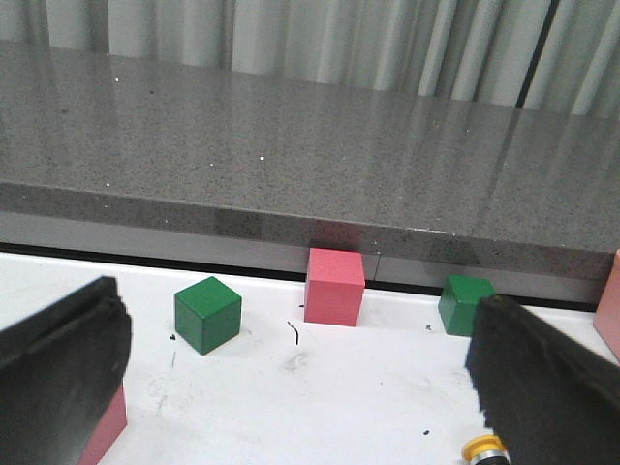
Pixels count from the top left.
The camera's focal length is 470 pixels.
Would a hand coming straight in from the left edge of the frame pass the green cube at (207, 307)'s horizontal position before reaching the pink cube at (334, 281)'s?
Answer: Yes
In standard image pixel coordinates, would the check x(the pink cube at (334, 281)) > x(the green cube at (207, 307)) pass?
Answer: Yes
